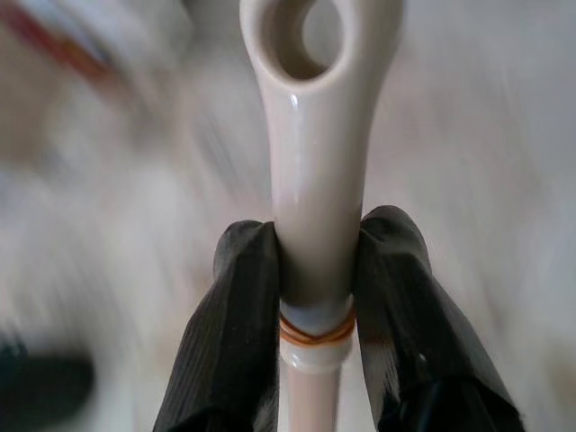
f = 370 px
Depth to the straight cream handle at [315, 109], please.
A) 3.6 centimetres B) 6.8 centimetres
B)
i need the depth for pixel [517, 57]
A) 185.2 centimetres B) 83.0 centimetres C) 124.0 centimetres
B)
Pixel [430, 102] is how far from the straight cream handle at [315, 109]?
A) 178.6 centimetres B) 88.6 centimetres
B)
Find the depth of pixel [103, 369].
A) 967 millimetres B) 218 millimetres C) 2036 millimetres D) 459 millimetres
A)
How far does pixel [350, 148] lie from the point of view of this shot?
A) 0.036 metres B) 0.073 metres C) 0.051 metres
B)
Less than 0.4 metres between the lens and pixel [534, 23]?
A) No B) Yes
A)
